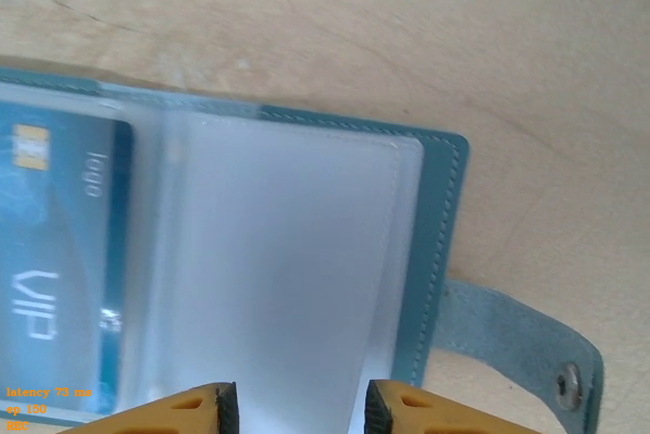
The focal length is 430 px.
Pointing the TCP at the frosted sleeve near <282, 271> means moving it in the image up.
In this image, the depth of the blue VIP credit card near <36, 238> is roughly 119 millimetres.
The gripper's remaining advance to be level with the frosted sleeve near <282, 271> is 38 millimetres.
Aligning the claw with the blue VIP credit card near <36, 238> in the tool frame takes 75 millimetres left and 21 millimetres up.
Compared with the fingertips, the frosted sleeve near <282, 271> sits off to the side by 6 millimetres left.
